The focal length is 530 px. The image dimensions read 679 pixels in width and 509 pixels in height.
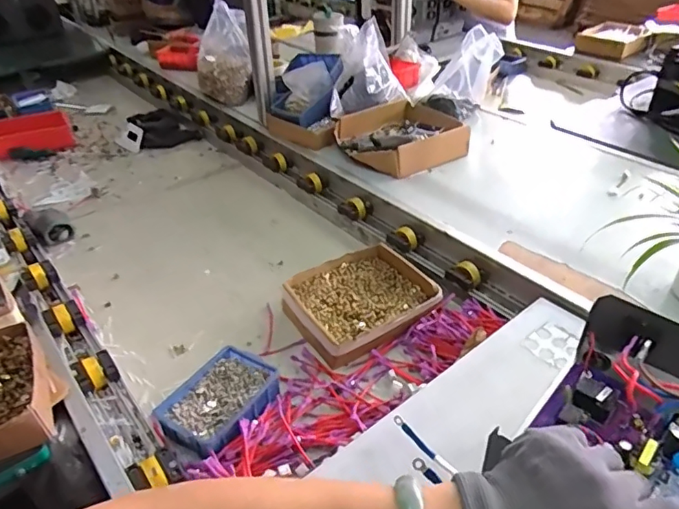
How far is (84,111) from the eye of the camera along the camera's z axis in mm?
1821

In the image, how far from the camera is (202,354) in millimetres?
845

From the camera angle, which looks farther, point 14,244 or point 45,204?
point 45,204

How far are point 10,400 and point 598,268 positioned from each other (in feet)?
2.677

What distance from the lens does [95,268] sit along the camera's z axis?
106.3cm

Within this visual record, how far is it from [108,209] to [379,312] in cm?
74.4

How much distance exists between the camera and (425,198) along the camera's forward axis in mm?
1080

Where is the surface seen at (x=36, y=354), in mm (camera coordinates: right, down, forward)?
(-386, 129, 679)

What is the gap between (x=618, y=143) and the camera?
1.245 metres

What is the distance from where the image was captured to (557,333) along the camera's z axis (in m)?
0.715

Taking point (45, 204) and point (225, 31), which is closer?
point (45, 204)

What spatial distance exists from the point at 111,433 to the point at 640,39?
6.259ft

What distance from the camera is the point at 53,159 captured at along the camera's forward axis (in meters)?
1.450

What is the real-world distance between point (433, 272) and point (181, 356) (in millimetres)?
443

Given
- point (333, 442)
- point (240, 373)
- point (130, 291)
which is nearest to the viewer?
point (333, 442)

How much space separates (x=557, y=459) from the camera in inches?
12.49

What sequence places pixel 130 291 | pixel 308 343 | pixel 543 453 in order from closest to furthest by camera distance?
pixel 543 453
pixel 308 343
pixel 130 291

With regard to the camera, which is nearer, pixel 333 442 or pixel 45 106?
pixel 333 442

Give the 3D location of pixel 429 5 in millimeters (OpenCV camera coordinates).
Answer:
(318, -870, 1861)

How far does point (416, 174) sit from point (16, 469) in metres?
0.844

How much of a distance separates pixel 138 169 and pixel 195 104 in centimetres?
32.8

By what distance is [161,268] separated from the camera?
3.452 ft

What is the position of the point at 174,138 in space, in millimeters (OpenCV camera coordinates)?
(-472, -332, 1544)
